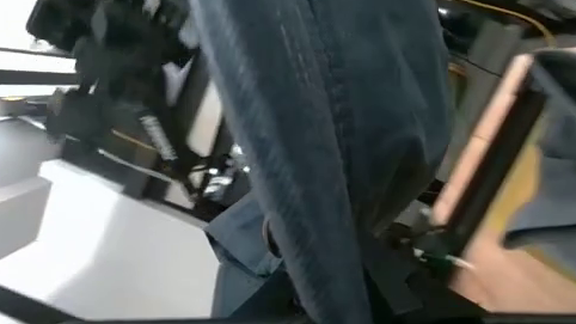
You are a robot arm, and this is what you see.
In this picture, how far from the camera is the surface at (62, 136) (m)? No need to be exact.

About 0.35 m.

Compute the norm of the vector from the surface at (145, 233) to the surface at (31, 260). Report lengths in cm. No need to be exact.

It's about 81 cm.

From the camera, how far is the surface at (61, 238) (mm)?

I'd estimate 2945 mm.

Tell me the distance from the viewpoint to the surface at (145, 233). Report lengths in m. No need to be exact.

I'd say 3.00 m.

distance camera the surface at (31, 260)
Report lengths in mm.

2875 mm, roughly.

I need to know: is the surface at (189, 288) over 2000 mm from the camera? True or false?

True

